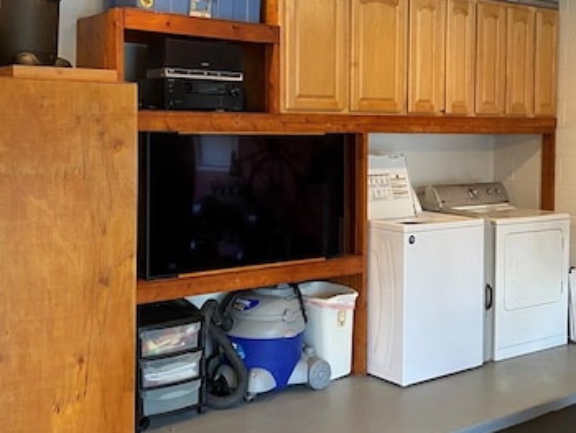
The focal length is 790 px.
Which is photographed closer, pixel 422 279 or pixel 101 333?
pixel 101 333

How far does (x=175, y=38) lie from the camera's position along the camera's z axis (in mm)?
4008

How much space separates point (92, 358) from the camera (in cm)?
337

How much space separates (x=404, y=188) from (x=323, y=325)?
1029 millimetres

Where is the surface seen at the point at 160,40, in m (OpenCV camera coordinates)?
(-0.64, -0.88, 3.93)

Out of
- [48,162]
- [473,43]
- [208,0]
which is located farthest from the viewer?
[473,43]

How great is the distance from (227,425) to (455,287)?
158 centimetres

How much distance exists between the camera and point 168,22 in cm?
379

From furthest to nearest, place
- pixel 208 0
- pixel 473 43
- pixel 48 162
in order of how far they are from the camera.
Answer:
pixel 473 43 > pixel 208 0 > pixel 48 162

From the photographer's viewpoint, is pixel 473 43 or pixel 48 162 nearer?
pixel 48 162

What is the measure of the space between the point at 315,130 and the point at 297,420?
1509 millimetres

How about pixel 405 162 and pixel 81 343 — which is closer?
pixel 81 343

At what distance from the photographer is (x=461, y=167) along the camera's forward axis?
576 centimetres

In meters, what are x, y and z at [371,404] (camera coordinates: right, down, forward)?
(0.44, 0.98, 4.20)

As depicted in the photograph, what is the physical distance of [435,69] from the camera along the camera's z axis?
478 cm

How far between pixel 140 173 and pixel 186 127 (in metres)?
0.32

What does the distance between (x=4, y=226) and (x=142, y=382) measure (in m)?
1.12

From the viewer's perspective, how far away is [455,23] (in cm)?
483

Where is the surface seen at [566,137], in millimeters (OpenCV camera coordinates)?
(1956, -553, 5449)

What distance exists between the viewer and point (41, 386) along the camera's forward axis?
326 centimetres

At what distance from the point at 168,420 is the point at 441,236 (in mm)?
1814

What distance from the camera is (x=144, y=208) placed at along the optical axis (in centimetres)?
377

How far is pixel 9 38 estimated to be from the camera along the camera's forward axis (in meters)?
3.39
